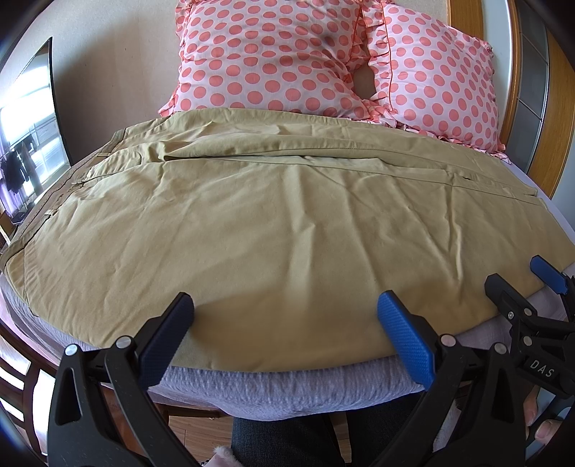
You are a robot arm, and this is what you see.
Out of point column 433, row 344 and point column 357, row 103, which one is the farther away? Return JSON.
=> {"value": "point column 357, row 103"}
50cm: is point column 275, row 169 farther than that from the camera? Return JSON.
=> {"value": false}
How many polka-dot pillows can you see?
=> There are two polka-dot pillows.
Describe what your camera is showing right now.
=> A tan cloth is spread across a bed with a pale lavender sheet beneath it and pink polka-dot pillows at the far end, while dark gripper fingers show near the bottom of the view.
In this picture, how far from the camera is the bed near column 288, row 387 in cm? Roughly is fine. Return JSON.
=> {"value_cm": 8}
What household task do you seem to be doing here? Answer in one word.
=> Bedmaking
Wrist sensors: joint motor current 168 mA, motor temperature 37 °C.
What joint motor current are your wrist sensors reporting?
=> The joint motor current is 168 mA.
Compared with the spot near column 274, row 222, is point column 450, row 335 farther from the camera? Return JSON.
=> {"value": false}
